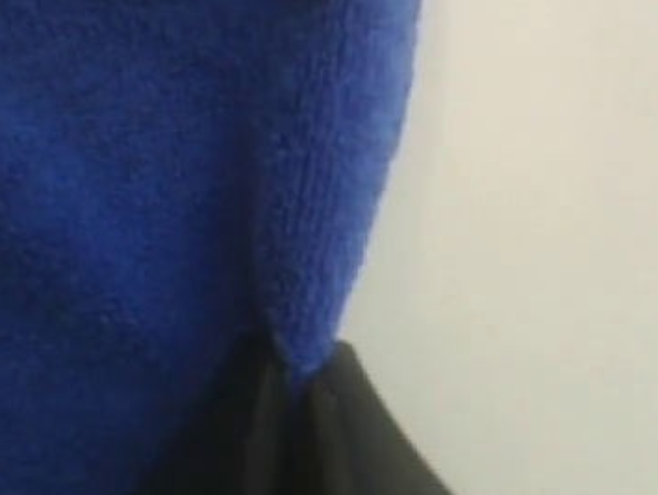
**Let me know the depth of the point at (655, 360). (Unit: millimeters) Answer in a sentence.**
It's roughly 136 millimeters from the lens.

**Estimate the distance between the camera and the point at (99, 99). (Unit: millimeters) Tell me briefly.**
Roughly 119 millimeters from the viewpoint.

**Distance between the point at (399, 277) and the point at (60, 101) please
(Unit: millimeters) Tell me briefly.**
Around 52 millimeters, point to point.

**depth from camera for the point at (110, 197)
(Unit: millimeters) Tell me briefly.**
Approximately 120 millimeters.

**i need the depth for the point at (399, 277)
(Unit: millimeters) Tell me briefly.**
Depth: 130 millimeters.

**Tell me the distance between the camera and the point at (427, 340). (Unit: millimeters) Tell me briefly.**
Roughly 132 millimeters from the viewpoint.

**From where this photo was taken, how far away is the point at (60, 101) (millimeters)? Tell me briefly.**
Estimated at 119 millimeters.

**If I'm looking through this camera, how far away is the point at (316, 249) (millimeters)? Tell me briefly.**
117 millimeters.

